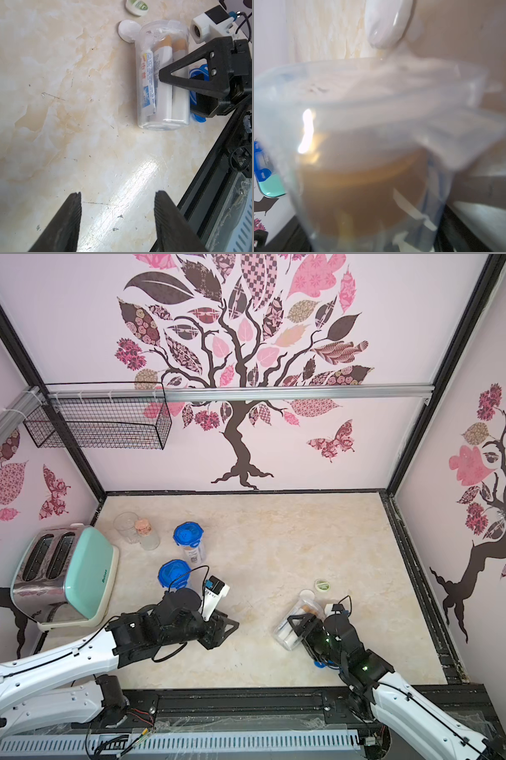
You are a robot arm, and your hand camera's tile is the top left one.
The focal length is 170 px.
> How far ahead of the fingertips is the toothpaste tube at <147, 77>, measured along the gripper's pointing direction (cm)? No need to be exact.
17
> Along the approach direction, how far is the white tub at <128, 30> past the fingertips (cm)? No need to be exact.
27
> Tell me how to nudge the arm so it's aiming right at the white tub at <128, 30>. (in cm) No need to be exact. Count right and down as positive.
(2, -6)
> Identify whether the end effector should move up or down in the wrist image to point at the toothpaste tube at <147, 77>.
up
